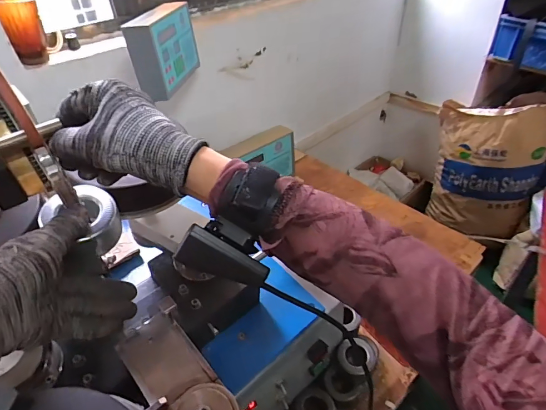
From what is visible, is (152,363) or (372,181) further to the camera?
(372,181)

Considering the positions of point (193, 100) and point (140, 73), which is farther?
point (193, 100)

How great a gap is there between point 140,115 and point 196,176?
0.063m

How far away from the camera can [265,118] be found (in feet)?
4.000

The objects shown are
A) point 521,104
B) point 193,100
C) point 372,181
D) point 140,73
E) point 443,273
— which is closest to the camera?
point 443,273

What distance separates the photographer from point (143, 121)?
267 mm

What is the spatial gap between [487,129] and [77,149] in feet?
4.387

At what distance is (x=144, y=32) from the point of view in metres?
0.698

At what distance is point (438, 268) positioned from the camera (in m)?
0.239

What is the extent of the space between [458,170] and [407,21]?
0.640 meters

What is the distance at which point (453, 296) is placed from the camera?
0.761 ft

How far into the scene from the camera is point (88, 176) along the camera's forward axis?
0.311 m

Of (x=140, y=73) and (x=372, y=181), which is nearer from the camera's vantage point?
(x=140, y=73)

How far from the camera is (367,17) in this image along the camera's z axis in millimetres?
1561

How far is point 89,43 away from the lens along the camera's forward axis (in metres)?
0.857

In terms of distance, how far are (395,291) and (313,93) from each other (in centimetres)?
109.8

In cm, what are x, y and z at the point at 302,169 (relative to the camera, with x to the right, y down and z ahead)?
(9.2, -11.3, 114.2)

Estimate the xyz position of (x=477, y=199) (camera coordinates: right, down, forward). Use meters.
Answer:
(0.803, -0.021, 1.413)

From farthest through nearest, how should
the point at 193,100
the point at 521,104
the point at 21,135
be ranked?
1. the point at 521,104
2. the point at 193,100
3. the point at 21,135

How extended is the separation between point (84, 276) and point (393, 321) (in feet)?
0.860

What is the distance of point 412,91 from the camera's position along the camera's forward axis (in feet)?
5.289

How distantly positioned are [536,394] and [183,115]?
1.032 meters

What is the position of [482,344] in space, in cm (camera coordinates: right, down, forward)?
(12.7, 8.5, 21.9)
